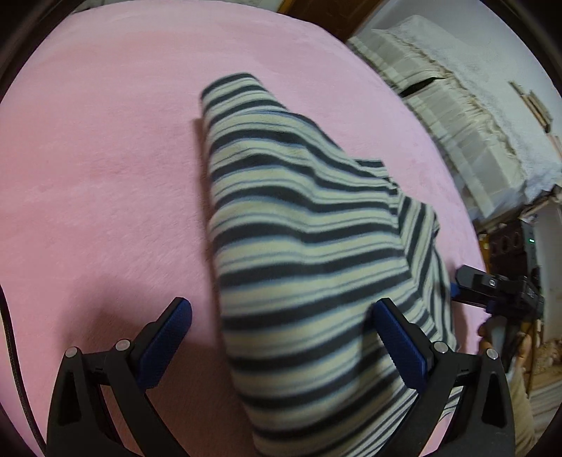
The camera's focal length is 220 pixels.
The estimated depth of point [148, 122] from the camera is 16.8 centimetres.
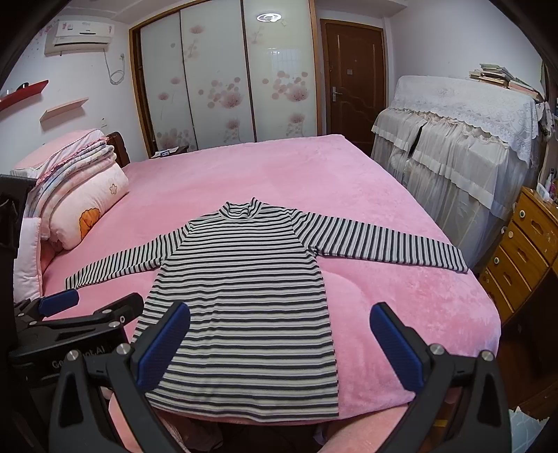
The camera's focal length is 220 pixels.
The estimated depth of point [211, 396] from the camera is 27.6 centimetres.
